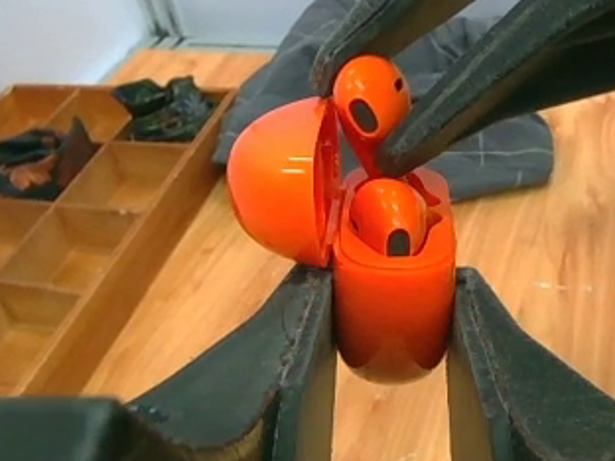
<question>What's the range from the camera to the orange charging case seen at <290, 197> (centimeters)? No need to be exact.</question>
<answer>Approximately 12 cm</answer>
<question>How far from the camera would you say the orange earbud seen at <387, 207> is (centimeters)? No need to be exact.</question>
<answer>Approximately 12 cm</answer>
